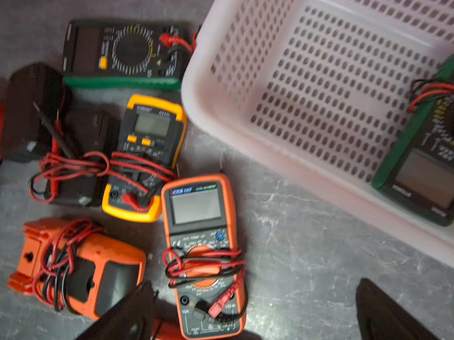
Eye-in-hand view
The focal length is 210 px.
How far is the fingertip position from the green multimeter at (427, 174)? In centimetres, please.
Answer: 23.2
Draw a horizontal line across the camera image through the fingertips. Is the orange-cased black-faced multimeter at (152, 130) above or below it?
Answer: above
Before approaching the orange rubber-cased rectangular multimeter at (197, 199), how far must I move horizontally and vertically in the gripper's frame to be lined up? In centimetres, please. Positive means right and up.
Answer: [-6.4, -4.2]
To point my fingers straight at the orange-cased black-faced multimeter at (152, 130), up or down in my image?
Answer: up
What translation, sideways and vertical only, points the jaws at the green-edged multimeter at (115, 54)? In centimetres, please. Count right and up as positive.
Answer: [-18.4, +10.0]
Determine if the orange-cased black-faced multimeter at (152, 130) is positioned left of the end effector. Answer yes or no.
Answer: yes
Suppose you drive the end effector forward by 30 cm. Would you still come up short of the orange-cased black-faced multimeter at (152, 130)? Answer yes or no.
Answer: no
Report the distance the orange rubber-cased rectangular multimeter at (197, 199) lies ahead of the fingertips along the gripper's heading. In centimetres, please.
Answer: 13.8
